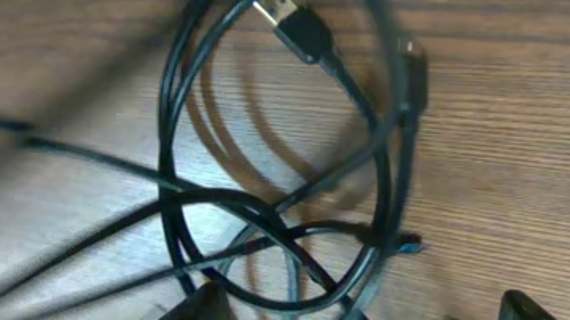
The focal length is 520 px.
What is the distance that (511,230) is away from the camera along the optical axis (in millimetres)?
189

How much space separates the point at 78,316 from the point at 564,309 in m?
0.34

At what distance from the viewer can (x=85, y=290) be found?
38.9 cm

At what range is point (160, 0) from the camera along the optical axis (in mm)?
251

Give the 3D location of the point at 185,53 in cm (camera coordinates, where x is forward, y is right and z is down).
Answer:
(25.3, -4.6, -5.1)

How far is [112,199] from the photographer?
0.33 m

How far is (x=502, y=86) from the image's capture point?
0.565ft

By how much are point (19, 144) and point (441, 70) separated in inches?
11.54

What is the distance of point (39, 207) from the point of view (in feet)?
1.26

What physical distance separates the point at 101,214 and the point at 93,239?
1.00 inches

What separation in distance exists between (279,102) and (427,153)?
0.07 m

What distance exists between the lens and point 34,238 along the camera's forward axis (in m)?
0.40

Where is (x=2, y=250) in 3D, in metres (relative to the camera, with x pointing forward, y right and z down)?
(0.438, -0.214, 0.069)

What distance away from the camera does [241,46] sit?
233 millimetres

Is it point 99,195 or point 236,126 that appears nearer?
point 236,126

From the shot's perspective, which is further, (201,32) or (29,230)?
(29,230)

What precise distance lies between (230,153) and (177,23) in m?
0.07

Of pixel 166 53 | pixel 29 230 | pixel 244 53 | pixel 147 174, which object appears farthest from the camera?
pixel 29 230

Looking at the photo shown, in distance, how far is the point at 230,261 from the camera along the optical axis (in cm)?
28.7

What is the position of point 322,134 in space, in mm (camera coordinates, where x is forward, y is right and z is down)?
(224, 17, -11)

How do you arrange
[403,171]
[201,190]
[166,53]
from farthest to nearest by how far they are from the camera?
[201,190] > [166,53] > [403,171]

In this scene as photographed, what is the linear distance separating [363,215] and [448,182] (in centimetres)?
4.5

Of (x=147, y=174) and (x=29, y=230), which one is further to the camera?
(x=29, y=230)
